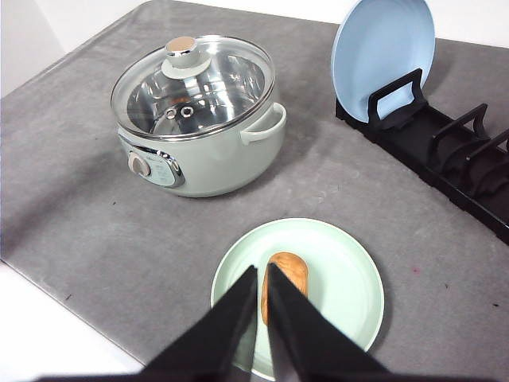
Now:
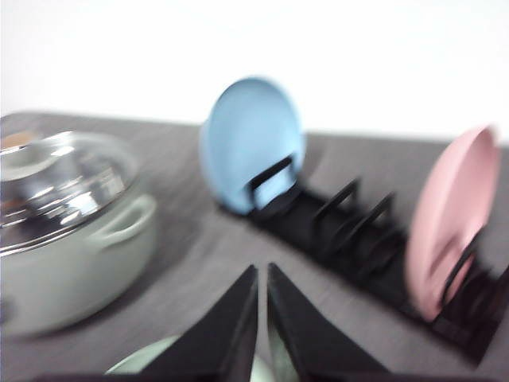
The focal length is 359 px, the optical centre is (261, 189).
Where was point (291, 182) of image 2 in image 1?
[413, 97]
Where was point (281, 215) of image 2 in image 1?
[397, 128]
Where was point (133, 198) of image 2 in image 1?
[271, 103]
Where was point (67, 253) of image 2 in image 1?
[226, 143]
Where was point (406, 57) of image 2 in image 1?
out of view
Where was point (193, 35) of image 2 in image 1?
out of view
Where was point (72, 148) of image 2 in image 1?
[219, 49]
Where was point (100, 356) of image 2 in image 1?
[241, 221]
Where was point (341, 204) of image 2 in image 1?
[463, 126]
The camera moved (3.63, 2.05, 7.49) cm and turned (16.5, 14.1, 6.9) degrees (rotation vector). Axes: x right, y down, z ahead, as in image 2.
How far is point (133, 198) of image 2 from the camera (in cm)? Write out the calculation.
Match in image 1: (271, 103)
Lens distortion: small
Without the rotation = (271, 103) rotated by (-16.5, -14.1, -6.9) degrees = (178, 212)
Shift in x = 178 − 133 = 45 px
Pixels from centre = 178 − 261 = -83 px
Depth = (focal length × move right − pixels from centre × move ahead) ÷ shift = (359 × 3.63 − (-83) × 7.49) ÷ 45 = (1303.17 − (-621.67)) ÷ 45 = 1924.84 ÷ 45 = 42.8 cm
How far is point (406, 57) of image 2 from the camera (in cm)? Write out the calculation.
Match in image 1: out of view, so can't triangulate
Depth by eye ≈ 66.9 cm
